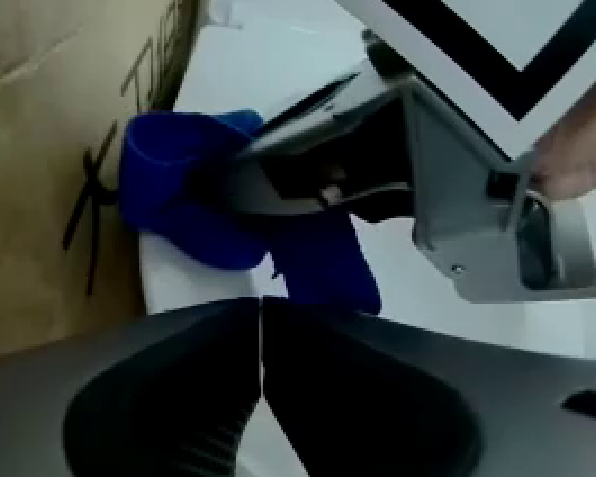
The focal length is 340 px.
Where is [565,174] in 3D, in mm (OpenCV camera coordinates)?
(115, -20, 127)

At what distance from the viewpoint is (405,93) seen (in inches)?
3.78

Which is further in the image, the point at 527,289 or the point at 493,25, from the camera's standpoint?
the point at 527,289

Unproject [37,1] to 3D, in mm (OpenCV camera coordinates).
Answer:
(-75, -63, 63)

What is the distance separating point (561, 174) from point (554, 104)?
0.194ft

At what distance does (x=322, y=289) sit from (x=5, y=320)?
0.464 ft

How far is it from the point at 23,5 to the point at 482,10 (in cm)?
12.8

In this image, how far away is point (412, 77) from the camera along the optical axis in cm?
9.3

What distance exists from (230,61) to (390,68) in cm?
23.4

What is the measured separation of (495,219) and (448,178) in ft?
0.09

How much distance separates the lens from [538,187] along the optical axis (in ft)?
0.44

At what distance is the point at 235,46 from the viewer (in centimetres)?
29.4

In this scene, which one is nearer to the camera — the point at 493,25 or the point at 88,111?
the point at 493,25

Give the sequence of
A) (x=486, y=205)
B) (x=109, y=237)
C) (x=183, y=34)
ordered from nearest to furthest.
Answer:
(x=486, y=205) < (x=109, y=237) < (x=183, y=34)

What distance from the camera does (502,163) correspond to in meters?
0.10

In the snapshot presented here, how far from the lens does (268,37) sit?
31.2cm

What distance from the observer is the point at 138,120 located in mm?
139

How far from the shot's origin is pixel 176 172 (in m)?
0.15

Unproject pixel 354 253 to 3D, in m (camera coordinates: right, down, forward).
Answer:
(0.029, 0.008, 0.178)

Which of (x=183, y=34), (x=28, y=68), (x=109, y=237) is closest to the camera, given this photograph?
(x=28, y=68)

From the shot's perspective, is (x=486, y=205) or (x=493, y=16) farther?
(x=486, y=205)

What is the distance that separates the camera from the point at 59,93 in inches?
3.81

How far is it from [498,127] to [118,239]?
215 mm
